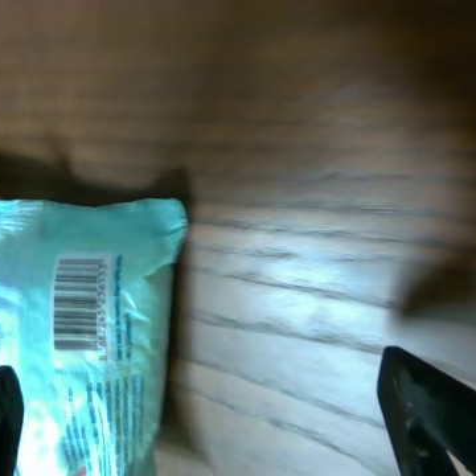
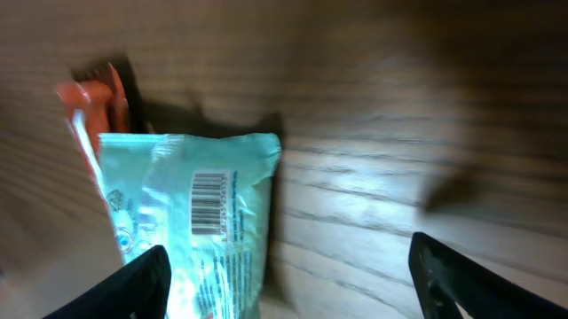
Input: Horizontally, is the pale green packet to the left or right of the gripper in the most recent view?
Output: left
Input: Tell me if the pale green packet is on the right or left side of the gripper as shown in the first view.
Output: left
